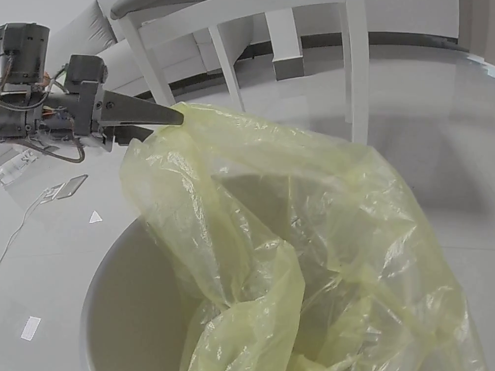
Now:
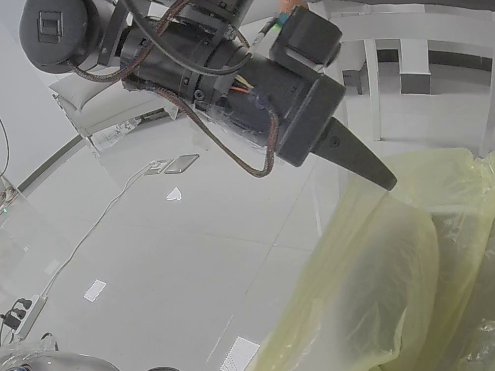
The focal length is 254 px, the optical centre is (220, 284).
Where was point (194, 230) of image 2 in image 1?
[80, 250]
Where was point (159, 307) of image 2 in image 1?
[53, 330]
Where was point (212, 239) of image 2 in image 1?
[94, 255]
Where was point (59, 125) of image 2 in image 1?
out of view
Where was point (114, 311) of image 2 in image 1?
[18, 342]
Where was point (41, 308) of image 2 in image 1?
out of view
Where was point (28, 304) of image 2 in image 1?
out of view
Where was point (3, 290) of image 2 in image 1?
out of view
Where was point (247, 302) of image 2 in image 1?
hidden
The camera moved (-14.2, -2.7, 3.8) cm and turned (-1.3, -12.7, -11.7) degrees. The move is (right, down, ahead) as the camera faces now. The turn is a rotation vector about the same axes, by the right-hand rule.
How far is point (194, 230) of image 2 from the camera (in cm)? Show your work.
Same point in image 1: (80, 250)
Lens distortion: too large to triangulate
Depth ≈ 69.5 cm
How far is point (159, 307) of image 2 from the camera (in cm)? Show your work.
Same point in image 1: (53, 330)
Lens distortion: too large to triangulate
Depth ≈ 57.2 cm
